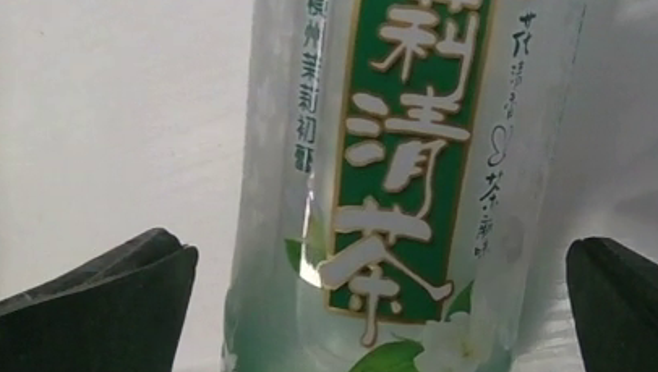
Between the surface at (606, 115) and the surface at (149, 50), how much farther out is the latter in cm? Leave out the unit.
5.7
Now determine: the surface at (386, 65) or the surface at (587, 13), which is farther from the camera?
surface at (587, 13)
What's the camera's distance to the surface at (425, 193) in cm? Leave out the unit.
11.5
